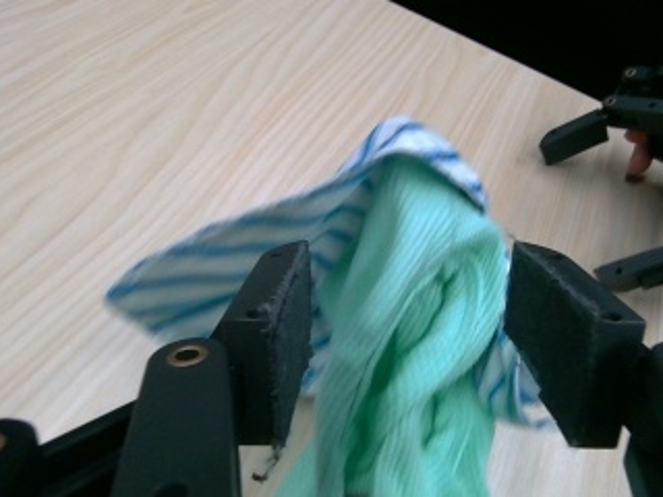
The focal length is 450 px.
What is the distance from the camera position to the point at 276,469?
0.544ft

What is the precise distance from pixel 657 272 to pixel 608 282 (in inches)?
0.91

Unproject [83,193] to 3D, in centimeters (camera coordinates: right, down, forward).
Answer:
(-11.6, -2.6, 22.3)

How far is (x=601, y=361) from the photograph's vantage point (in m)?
0.068

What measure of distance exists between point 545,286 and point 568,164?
9.74 inches

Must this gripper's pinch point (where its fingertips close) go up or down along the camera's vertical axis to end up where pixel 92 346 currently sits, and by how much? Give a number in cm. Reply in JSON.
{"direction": "down", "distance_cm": 3.1}

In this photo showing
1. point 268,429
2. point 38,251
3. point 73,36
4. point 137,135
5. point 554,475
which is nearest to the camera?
point 268,429

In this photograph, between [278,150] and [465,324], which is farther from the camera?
[278,150]

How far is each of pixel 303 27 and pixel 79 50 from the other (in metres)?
0.145

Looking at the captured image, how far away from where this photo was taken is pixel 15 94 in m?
0.253

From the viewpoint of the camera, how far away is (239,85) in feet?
0.928

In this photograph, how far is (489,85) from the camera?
1.070 ft

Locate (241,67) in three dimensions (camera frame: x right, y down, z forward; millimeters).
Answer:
(-57, -116, 293)

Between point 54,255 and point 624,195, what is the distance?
0.324m

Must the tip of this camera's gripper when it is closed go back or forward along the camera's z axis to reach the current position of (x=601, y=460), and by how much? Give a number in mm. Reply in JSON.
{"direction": "forward", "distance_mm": 70}

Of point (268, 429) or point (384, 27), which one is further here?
point (384, 27)

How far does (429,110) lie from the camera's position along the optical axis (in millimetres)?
299

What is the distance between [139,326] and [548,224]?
221 millimetres

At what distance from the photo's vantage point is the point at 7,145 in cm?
23.2

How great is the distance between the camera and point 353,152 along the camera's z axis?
26.5cm

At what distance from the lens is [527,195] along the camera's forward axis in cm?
26.7

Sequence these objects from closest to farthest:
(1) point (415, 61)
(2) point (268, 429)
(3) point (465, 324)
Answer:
(2) point (268, 429) < (3) point (465, 324) < (1) point (415, 61)

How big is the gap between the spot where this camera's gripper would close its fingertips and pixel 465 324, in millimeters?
29

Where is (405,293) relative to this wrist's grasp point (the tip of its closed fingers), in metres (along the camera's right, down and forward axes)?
(0.001, 0.005, 0.015)

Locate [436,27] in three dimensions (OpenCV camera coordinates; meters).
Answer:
(0.086, -0.180, 0.359)

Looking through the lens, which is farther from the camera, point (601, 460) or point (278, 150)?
point (278, 150)

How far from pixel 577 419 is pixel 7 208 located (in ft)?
0.778
